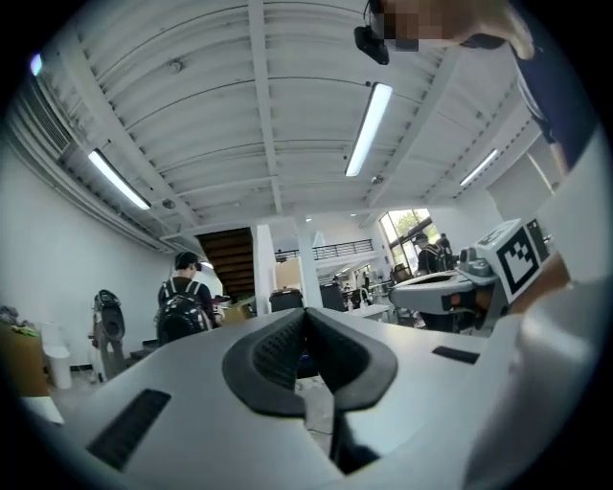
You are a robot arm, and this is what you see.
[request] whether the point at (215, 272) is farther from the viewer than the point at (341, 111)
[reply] yes
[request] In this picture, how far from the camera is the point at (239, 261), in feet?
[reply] 11.0 ft
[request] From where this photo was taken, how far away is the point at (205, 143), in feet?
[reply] 4.3 ft
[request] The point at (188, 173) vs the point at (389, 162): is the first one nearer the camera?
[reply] yes
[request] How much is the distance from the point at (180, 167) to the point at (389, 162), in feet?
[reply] 10.1 ft
